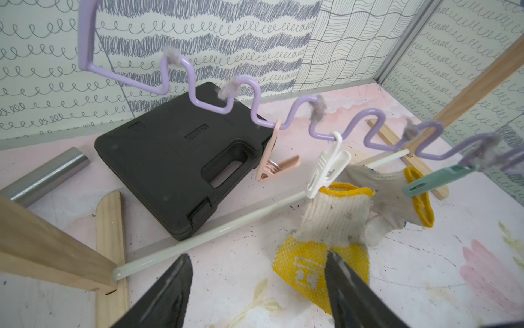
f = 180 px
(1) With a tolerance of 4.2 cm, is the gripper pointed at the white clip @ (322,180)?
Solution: no
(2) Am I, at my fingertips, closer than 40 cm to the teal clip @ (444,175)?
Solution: yes
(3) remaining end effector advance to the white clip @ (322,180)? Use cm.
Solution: 9.0 cm
